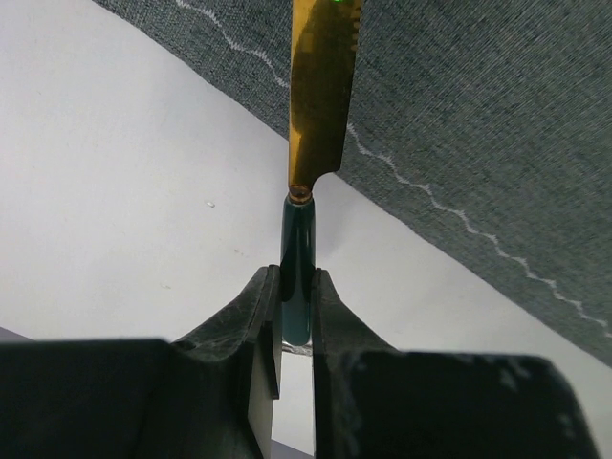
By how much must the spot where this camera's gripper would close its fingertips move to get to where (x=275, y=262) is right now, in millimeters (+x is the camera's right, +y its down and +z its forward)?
(-15, 1, 67)

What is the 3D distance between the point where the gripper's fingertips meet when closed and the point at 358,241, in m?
0.05

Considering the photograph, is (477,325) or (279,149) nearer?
(279,149)

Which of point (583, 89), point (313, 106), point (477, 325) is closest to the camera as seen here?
point (313, 106)

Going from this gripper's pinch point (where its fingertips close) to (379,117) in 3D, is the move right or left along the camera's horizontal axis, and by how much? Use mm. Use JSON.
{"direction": "right", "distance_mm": 31}

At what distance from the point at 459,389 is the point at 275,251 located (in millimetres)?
181

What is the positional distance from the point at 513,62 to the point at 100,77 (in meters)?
0.16

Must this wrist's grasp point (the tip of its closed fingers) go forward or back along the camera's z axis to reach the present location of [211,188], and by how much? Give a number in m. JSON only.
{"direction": "forward", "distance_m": 0.036}

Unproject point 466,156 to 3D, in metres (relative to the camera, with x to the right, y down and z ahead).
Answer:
(0.063, -0.031, 0.150)

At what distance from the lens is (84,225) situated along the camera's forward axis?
0.22 metres

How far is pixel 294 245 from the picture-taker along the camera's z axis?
122 millimetres

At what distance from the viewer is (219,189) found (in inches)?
7.30

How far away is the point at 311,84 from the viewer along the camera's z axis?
0.10 metres

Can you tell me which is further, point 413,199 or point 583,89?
point 413,199

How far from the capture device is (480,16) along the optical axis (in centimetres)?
11.6

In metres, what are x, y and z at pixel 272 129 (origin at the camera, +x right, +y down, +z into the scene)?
(-0.016, -0.043, 0.157)

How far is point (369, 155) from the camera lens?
157 mm

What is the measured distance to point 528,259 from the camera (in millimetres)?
182

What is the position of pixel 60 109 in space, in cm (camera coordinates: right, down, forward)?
(-11.3, -5.6, 16.8)

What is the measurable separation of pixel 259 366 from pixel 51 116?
0.17m

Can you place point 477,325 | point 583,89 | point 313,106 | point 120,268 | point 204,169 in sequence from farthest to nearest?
point 120,268
point 477,325
point 204,169
point 583,89
point 313,106

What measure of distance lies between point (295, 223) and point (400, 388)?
0.09 m

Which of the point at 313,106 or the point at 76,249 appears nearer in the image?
the point at 313,106

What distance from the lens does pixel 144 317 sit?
0.948 ft

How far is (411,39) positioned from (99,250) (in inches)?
8.53

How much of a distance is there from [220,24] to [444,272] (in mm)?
155

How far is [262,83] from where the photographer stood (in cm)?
14.3
